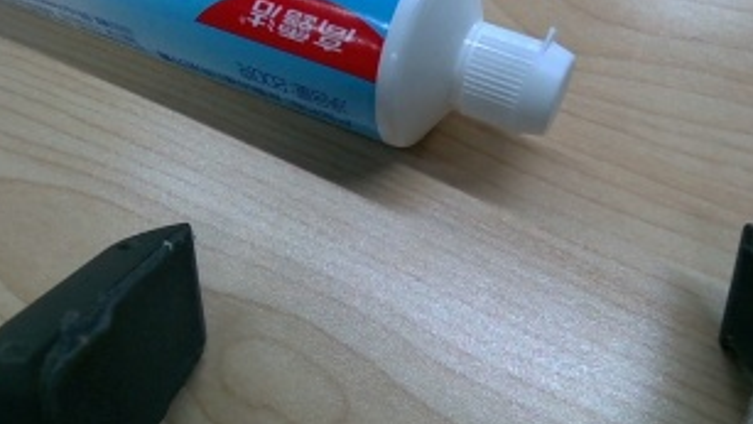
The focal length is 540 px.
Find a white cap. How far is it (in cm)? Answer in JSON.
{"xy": [513, 67], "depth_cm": 9.1}
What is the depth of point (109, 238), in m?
0.107
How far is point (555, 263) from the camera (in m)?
0.104
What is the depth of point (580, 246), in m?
0.106
